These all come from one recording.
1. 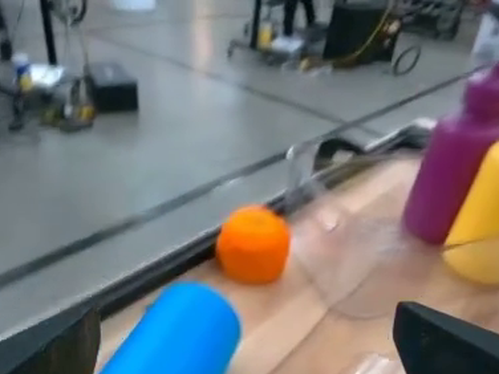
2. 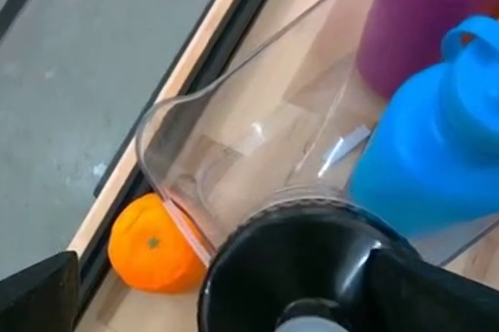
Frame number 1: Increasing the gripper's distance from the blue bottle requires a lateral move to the right.
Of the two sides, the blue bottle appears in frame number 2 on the right.
